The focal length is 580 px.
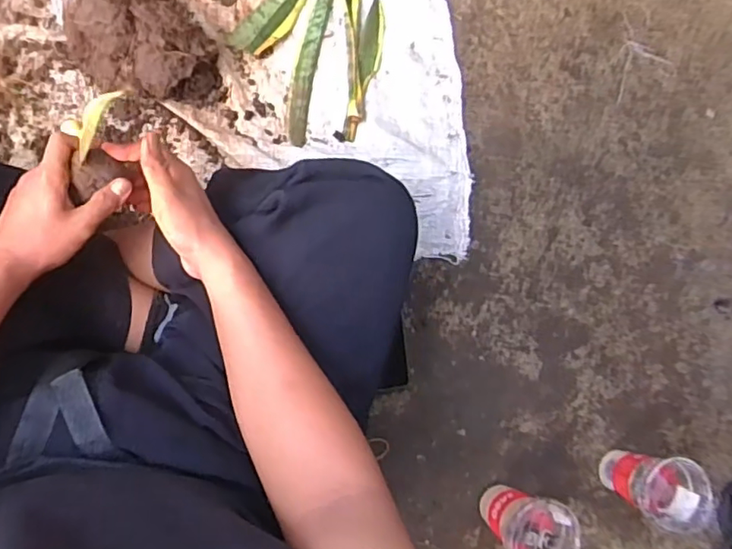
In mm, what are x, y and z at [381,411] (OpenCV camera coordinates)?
(18, 184, 788)

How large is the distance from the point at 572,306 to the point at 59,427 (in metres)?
0.685

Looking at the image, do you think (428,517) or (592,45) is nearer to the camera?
(428,517)

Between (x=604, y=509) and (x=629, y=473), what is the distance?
0.285 feet

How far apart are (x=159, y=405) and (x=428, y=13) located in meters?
0.633

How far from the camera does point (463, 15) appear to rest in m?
0.824

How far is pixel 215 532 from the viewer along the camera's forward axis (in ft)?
1.236

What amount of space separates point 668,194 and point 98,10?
31.46 inches

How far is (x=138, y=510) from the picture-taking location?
38.0cm

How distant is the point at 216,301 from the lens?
49.0cm

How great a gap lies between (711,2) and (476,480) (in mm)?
773

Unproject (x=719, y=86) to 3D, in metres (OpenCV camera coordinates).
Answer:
(0.520, -0.280, 0.935)

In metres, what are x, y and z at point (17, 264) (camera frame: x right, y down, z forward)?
(-0.281, -0.008, 0.438)

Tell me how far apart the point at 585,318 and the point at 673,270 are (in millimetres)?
150

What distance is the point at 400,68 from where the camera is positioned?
80.0 centimetres

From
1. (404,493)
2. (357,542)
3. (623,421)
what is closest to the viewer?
(357,542)

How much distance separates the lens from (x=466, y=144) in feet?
2.649

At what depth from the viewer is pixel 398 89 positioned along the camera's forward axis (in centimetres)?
79.6

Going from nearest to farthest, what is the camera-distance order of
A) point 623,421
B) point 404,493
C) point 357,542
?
point 357,542
point 404,493
point 623,421

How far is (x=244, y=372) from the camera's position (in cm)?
47.4

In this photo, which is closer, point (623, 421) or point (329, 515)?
point (329, 515)

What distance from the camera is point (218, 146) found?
2.334 ft

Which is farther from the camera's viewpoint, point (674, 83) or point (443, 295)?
point (674, 83)
